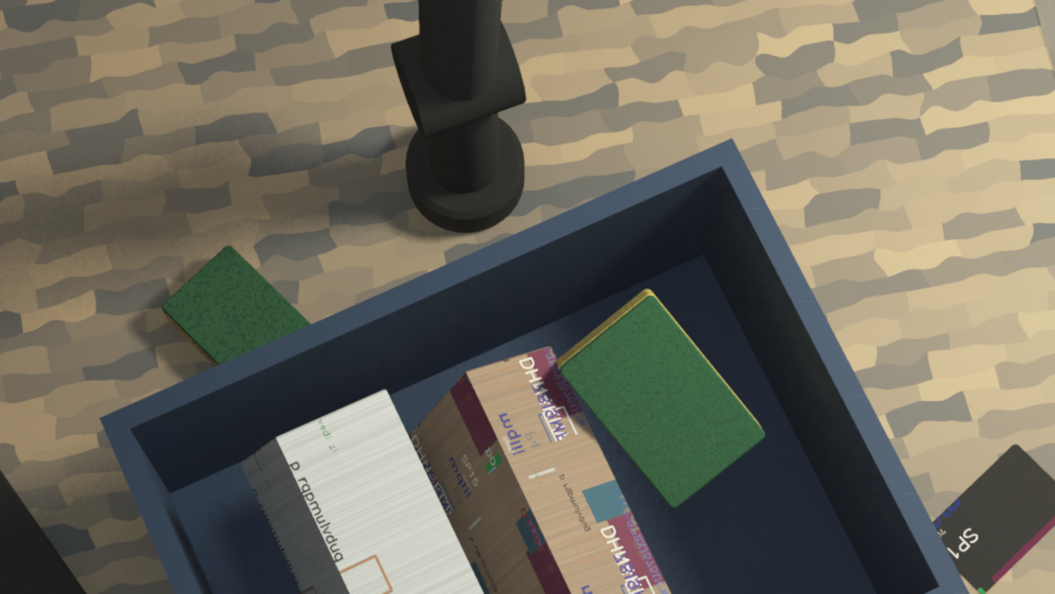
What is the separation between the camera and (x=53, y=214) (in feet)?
5.467

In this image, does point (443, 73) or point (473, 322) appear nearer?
point (443, 73)

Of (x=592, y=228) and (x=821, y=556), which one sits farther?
(x=821, y=556)

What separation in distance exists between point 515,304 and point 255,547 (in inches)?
8.87

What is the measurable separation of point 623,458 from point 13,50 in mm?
489

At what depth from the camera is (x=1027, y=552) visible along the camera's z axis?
1599 millimetres

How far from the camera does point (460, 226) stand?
5.399 feet

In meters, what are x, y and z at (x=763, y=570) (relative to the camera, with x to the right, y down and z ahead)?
(0.147, 0.170, 1.594)

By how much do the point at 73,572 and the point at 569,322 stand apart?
35.0 cm

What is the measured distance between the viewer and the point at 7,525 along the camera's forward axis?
1.596m

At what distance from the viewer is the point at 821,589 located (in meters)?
1.590

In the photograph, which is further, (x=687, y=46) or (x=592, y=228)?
(x=687, y=46)

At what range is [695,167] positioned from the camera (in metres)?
1.494

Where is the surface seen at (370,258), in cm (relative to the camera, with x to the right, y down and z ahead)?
(-10.2, -2.5, 165.7)

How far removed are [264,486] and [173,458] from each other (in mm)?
115

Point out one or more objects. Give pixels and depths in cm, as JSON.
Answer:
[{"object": "sponge", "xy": [660, 398], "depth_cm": 146.5}]

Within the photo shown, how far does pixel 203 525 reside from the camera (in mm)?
1603

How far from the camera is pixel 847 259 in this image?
1656 mm
